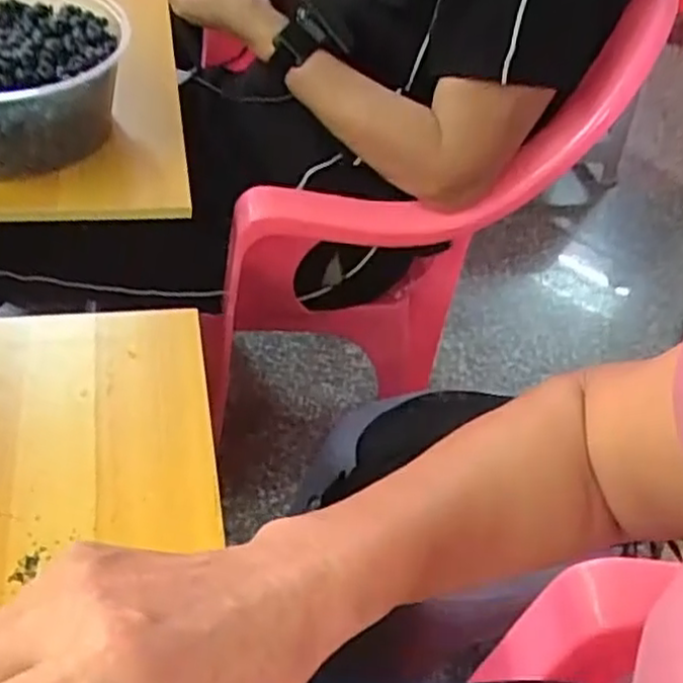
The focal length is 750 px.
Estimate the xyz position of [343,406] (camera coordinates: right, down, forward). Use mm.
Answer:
(3, 103, 1185)

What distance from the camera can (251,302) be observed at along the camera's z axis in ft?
2.732

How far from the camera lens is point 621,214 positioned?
5.235ft

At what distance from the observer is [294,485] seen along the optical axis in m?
1.075

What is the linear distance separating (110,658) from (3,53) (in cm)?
59.0

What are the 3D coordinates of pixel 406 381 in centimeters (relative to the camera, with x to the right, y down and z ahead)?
(9.4, 6.0, 110.1)

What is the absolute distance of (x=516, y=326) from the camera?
4.431ft

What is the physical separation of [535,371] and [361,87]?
72.3 cm

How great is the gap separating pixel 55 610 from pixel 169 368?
0.984ft

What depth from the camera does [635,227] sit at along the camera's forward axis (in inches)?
62.25

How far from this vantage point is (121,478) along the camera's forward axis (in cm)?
43.8

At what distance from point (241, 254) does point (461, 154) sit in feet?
0.765

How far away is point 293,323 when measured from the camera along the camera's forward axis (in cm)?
89.8

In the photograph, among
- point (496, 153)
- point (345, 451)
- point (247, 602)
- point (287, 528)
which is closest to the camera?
point (247, 602)

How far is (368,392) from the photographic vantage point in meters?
1.206

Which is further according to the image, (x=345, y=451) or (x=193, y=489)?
(x=345, y=451)

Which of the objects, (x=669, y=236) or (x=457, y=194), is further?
(x=669, y=236)

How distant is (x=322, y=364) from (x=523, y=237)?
0.627 meters

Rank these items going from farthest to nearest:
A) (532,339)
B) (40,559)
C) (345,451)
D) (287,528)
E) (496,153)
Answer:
1. (532,339)
2. (345,451)
3. (496,153)
4. (40,559)
5. (287,528)

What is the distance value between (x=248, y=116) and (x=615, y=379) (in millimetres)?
623

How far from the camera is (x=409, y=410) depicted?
762 mm

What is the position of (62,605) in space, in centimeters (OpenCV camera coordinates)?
(-8.4, 8.0, 21.7)
